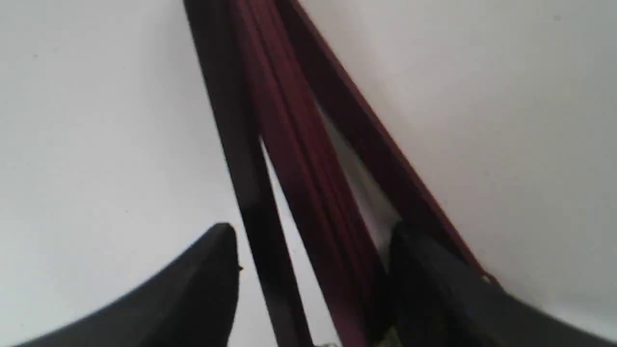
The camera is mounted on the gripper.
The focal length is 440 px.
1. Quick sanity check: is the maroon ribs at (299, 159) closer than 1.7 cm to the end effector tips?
no
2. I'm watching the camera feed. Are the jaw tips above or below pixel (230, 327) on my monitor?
above
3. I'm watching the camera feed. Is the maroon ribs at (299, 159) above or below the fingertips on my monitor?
above
